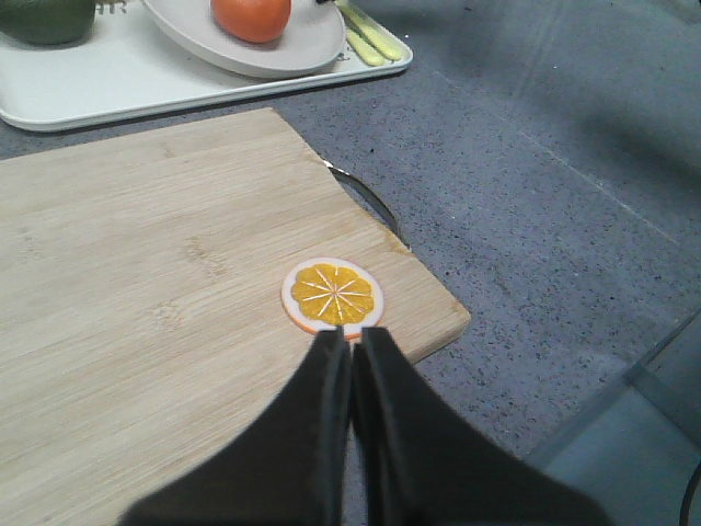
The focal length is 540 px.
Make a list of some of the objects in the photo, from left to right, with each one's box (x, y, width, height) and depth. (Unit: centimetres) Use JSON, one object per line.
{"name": "wooden cutting board", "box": [0, 110, 470, 416], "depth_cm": 27.7}
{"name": "white tray", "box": [0, 0, 413, 132], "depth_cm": 45.8}
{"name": "white plate", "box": [142, 0, 203, 79], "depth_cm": 54.8}
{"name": "orange slice", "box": [281, 258, 103, 81], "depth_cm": 30.4}
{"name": "green vegetable stick", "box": [337, 2, 66, 59], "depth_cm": 55.7}
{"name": "green vegetable stick", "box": [346, 28, 40, 39], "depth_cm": 54.6}

